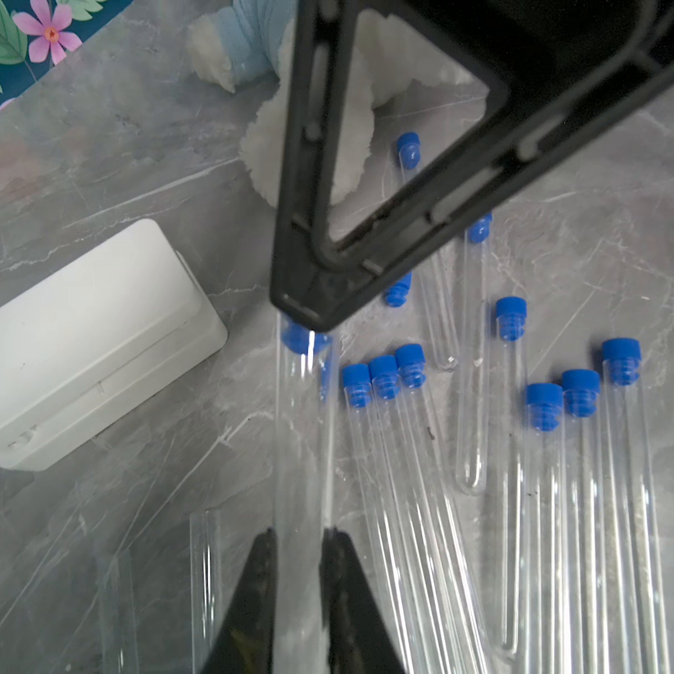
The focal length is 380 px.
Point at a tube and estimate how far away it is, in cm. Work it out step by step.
Location: (643, 640)
Edges: (611, 508), (654, 505)
Size in the image = sqrt((654 - 611)**2 + (508 - 505)**2) = 43 px
Actual size ~ 1.9 cm
Distance from the camera = focal length * actual size / size in the image = 380 * 1.9 / 43 = 16.8 cm
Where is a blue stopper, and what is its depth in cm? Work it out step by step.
Location: (621, 349)
Edges: (621, 338), (621, 385)
Size in the image = 385 - 338 = 47 px
Actual size ~ 2.2 cm
Distance from the camera = focal length * actual size / size in the image = 380 * 2.2 / 47 = 17.8 cm
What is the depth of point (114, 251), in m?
0.208
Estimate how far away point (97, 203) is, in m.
0.299
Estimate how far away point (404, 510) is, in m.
0.188
